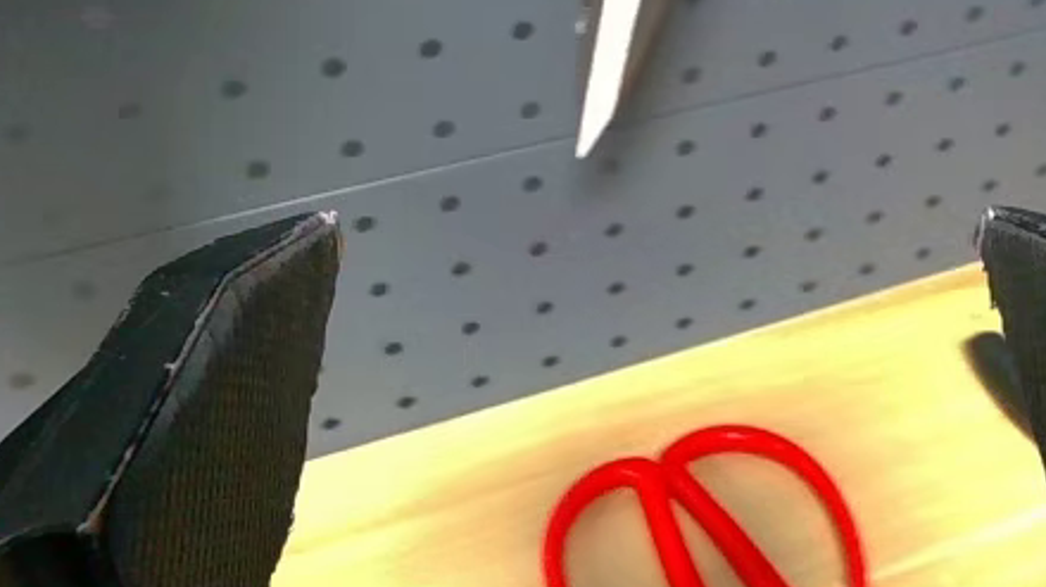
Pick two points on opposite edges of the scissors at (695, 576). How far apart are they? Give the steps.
Real span ≈ 9.0 cm
Endpoints: (545, 576), (866, 576)
Span in pixels = 866 - 545 = 321 px
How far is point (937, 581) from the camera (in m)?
0.267
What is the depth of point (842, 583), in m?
0.262
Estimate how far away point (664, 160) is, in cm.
28.4
